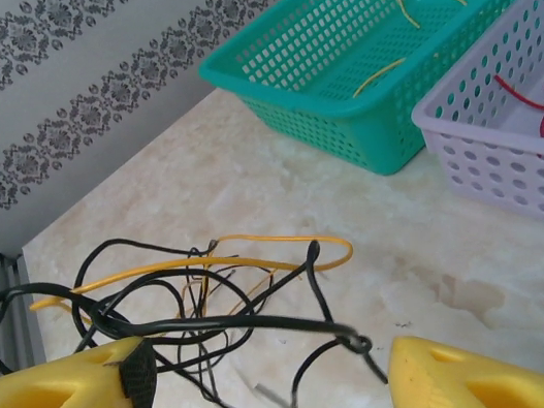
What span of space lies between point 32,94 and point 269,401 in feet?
1.787

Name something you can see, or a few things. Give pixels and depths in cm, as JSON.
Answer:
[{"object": "purple basket", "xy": [517, 148], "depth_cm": 21.4}, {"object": "teal basket", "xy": [374, 55], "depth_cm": 49.8}]

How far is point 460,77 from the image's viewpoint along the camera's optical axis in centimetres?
28.0

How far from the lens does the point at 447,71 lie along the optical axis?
0.279m

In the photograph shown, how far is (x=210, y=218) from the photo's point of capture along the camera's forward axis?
42.7 centimetres

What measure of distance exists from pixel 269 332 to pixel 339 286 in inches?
2.41

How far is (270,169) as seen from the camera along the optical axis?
0.439m

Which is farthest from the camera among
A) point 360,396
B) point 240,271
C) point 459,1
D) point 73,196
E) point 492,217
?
point 73,196

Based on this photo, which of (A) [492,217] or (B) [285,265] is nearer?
(A) [492,217]

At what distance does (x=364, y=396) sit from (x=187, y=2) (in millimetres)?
632

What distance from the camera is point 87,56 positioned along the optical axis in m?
0.598

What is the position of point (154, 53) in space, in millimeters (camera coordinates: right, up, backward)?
(-190, 243, -651)

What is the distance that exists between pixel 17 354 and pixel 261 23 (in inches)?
17.64

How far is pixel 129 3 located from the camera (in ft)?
1.983

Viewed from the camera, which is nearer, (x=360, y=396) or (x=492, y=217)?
(x=360, y=396)

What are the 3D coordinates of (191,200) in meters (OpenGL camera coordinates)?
(-0.092, 0.004, -0.467)

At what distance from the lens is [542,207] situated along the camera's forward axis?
246 mm

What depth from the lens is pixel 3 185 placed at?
23.43 inches
